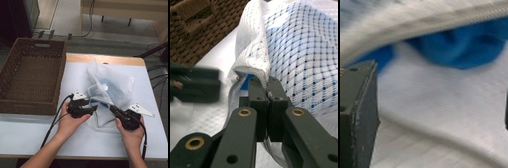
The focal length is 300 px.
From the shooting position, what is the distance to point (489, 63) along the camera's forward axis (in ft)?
0.627

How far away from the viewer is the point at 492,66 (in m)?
0.191

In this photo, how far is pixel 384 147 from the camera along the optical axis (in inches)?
5.38

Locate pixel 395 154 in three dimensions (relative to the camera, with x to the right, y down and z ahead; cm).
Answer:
(-1.3, 3.2, 13.6)

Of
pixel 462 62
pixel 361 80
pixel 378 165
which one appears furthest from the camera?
pixel 462 62

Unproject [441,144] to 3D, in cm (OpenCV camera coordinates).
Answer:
(0.8, 2.9, 14.6)

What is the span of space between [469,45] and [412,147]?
0.240ft

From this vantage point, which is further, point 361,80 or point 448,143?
point 448,143

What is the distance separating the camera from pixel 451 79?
0.173 meters

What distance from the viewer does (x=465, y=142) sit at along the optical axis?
15.1 cm

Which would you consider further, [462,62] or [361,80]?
[462,62]

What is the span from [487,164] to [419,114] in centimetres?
4.1

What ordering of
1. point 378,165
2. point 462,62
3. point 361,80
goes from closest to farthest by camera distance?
point 361,80
point 378,165
point 462,62

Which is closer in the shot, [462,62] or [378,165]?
[378,165]

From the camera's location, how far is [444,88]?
6.58 inches

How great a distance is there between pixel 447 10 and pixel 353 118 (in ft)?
0.207

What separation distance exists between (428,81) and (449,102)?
0.016 metres

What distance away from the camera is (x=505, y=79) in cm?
18.9

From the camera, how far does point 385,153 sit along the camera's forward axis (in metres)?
0.135

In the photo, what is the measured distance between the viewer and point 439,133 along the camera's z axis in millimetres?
150

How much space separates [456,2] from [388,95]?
0.061m

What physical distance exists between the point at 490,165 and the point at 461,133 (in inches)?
0.81

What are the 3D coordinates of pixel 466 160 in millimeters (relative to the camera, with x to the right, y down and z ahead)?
(20, 36, 145)
